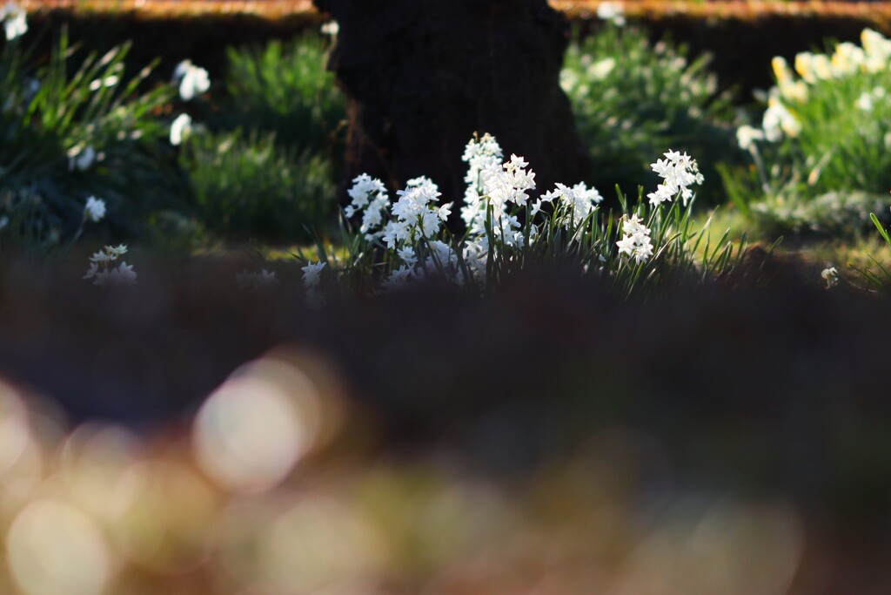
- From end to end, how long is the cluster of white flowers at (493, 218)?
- Approximately 1.8 ft
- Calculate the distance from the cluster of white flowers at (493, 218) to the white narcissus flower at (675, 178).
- Approximately 0.8 ft
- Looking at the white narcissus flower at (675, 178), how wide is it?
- Approximately 0.3 ft
